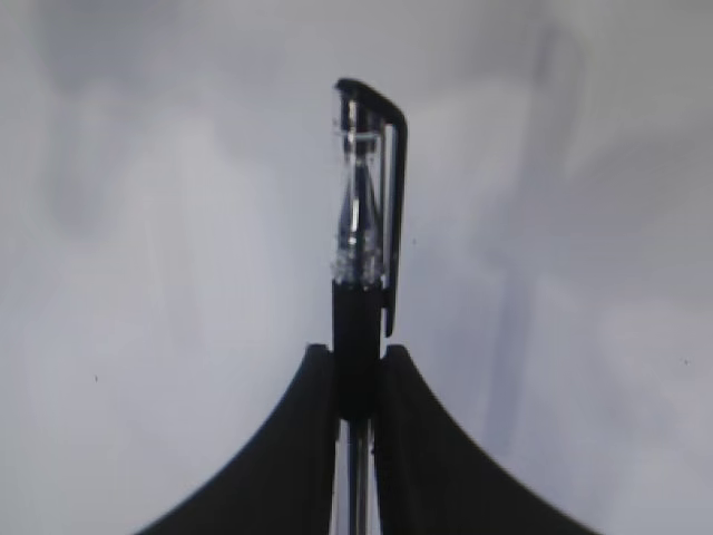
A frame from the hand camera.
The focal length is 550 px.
Depth-wise, the pen at (362, 223) or the spot at pixel (267, 459): which comes first?
spot at pixel (267, 459)
Find the distance between the spot at pixel (28, 187) and the camera. In cm, please.
18.5
need distance the spot at pixel (118, 354) to the pen at (362, 223)
In cm, please.
14.3
Can you tell how far the spot at pixel (232, 264) is from the camera, in cm?
19.3
How far from the camera would you say the spot at pixel (251, 260) is, in cm?
19.2
Of the spot at pixel (351, 165) and the spot at pixel (118, 354), which has the smaller depth?
spot at pixel (351, 165)
